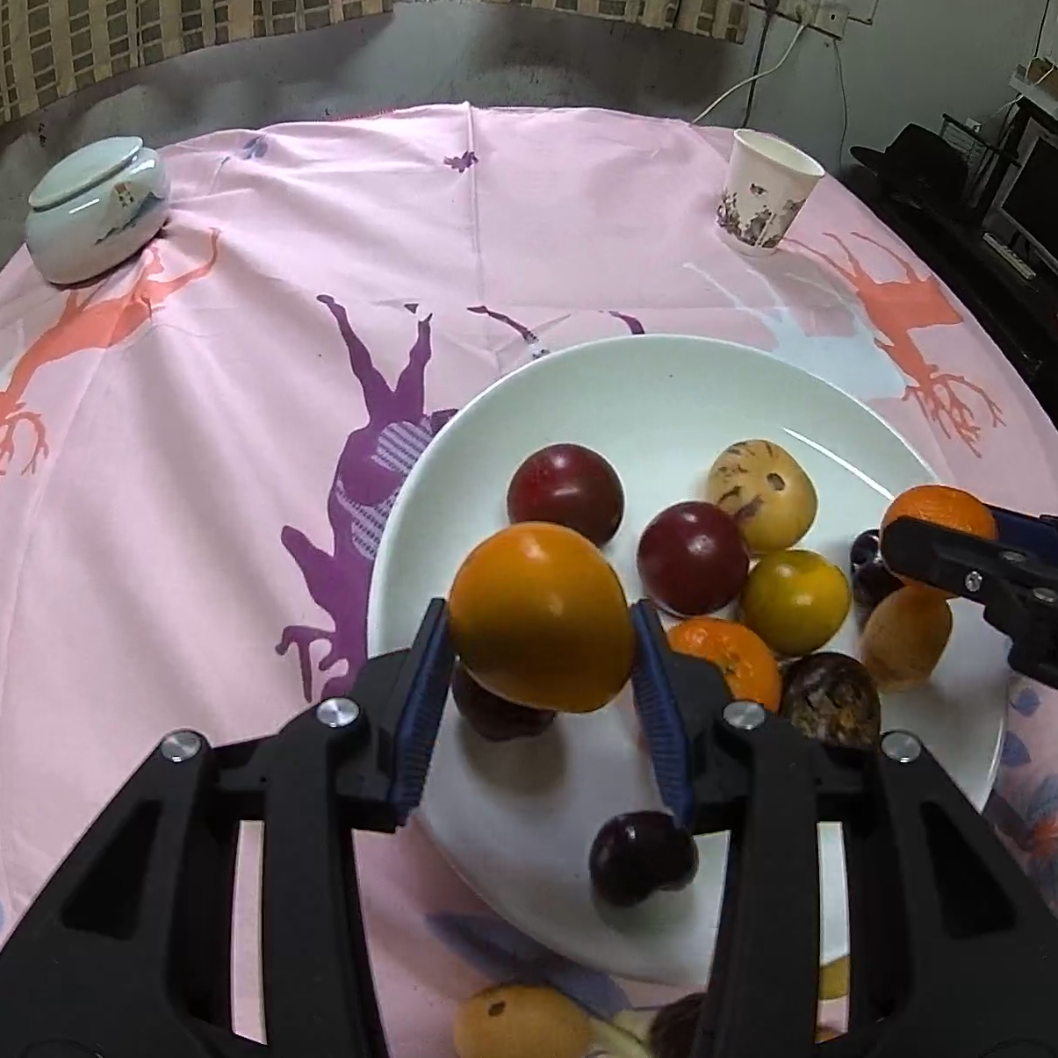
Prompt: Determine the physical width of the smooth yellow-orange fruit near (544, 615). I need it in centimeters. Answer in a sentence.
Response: A grasp on the smooth yellow-orange fruit near (544, 615) requires a jaw opening of about 3.7 cm.

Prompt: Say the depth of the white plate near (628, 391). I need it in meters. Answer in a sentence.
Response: In this image, the depth of the white plate near (628, 391) is roughly 0.230 m.

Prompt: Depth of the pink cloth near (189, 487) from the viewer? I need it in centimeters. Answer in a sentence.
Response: The camera sees the pink cloth near (189, 487) at a depth of 19.8 cm.

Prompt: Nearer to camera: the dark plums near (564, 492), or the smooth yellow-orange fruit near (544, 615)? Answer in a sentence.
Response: Of the dark plums near (564, 492) and the smooth yellow-orange fruit near (544, 615), the one in front from the camera's view is the smooth yellow-orange fruit.

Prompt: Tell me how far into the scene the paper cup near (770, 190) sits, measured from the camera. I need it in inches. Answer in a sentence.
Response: Measured from the camera, the paper cup near (770, 190) is 12.3 in away.

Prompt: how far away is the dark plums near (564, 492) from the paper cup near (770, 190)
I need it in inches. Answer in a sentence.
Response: Measured in 3D, the distance from the paper cup near (770, 190) to the dark plums near (564, 492) is 11.3 in.

